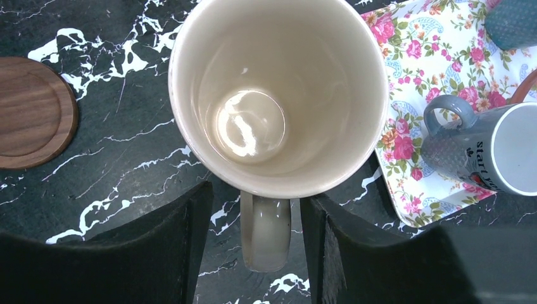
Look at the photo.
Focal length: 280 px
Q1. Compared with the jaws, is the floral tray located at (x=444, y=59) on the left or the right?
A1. right

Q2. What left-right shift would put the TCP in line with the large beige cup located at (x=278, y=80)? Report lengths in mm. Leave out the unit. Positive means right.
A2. 14

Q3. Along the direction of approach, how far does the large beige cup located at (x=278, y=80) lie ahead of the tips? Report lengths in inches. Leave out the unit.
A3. 1.9

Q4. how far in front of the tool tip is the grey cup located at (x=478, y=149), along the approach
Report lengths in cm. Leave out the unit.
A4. 4.9

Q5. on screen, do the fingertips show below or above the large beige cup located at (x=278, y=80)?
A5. below

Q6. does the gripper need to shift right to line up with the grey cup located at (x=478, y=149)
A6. yes

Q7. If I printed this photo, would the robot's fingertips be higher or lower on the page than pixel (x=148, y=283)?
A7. higher

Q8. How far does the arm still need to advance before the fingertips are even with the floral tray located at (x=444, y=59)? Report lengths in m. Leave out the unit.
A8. 0.177

